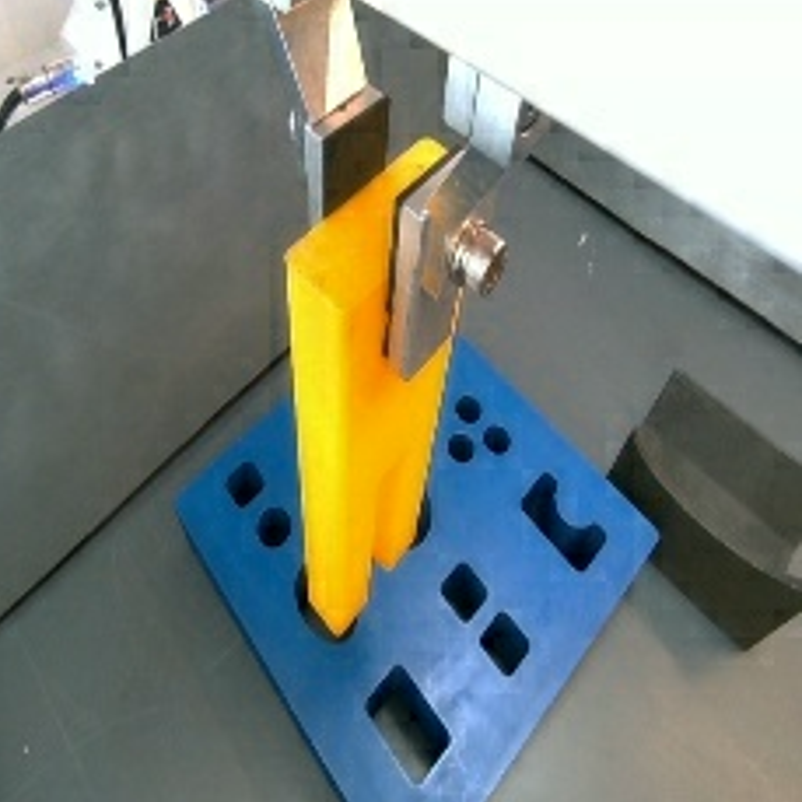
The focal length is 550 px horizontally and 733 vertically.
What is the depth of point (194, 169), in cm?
42.2
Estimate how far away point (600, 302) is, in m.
0.51
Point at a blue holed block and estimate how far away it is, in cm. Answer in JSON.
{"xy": [457, 653], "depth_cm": 32.1}
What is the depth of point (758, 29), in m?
0.06
